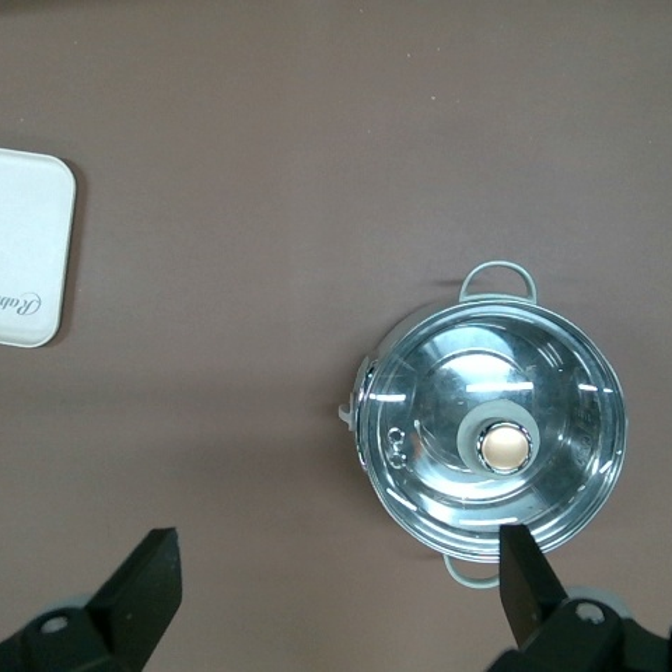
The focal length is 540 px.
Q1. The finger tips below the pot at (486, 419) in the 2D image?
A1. yes

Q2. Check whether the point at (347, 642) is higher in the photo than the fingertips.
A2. no

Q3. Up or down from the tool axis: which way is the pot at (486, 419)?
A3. down

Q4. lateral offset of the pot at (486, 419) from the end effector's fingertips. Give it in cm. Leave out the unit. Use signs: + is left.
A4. -10.6

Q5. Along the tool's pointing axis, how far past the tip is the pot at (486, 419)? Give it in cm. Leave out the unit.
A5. 28.6

